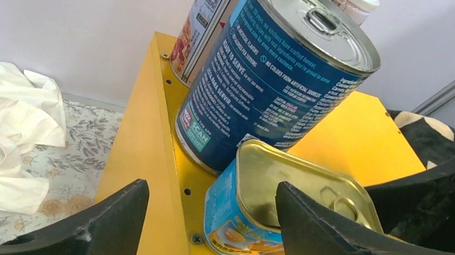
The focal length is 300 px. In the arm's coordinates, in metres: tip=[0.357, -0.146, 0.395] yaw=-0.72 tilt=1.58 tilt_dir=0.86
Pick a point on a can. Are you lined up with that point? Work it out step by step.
Can: pixel (289, 55)
Where the gripper would land if it went straight down: (171, 229)
Gap right in the image ≈ 0.010 m
Gap up in the image ≈ 0.040 m
Image right, in the arm's axes = (cos(yaw), sin(yaw)) = (cos(-0.72), sin(-0.72)) = (0.752, -0.659)
Image up, in the arm's axes = (-sin(yaw), cos(yaw)) = (0.659, 0.752)
Move = gap right × image right + gap up × image up = 0.010 × (0.752, -0.659) + 0.040 × (0.659, 0.752) = (0.034, 0.023) m
Goal = tip + move = (0.357, -0.146) + (0.034, 0.023) = (0.391, -0.123) m
Length of the move = √(0.034² + 0.023²) = 0.041 m
Lined up (within 0.02 m)? 0.041 ≥ 0.02, so no
